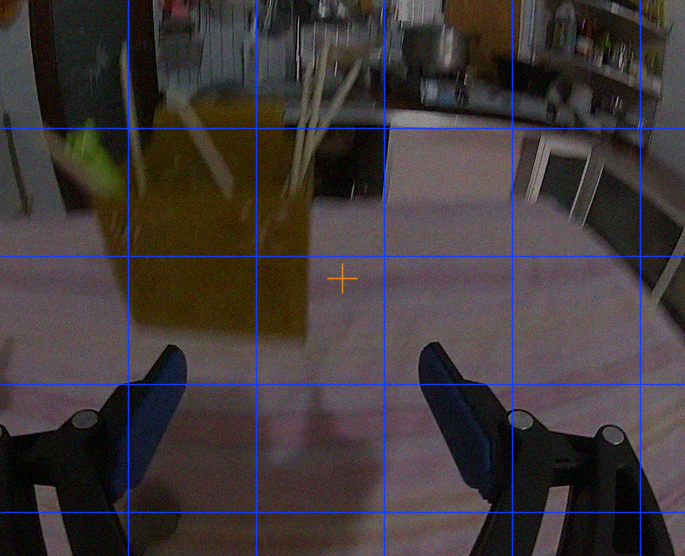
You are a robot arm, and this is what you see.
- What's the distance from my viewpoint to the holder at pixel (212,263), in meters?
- about 0.232 metres
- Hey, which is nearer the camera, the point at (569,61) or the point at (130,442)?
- the point at (130,442)
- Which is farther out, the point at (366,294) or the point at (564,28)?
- the point at (564,28)
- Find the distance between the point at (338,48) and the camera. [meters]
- about 1.198 metres
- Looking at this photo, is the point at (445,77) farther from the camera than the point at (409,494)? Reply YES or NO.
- YES
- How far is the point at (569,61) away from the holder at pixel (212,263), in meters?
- about 1.862 metres
